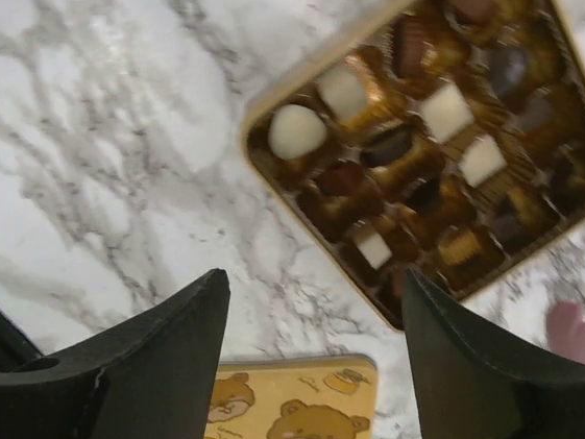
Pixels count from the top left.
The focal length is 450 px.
Would swinging the camera right bring the gold tray at pixel [400, 211] closer to the middle of the image? Yes.
Turned upside down by a half turn, would the image show the gold tray at pixel [400, 211] in its left half? Yes.
